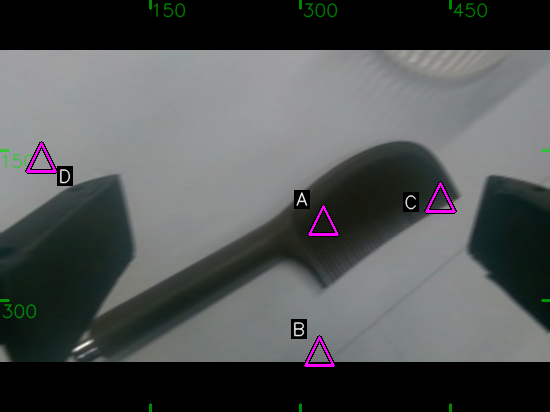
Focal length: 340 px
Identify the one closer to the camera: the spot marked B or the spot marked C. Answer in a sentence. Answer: That's the spot marked B.
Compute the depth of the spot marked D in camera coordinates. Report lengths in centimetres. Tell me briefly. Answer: Around 18.5 centimetres.
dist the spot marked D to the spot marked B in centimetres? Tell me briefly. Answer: About 17.9 centimetres apart.
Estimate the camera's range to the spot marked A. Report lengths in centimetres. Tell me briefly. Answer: Roughly 18.4 centimetres from the viewpoint.
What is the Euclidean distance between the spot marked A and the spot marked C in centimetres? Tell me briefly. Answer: Around 7.7 centimetres, point to point.
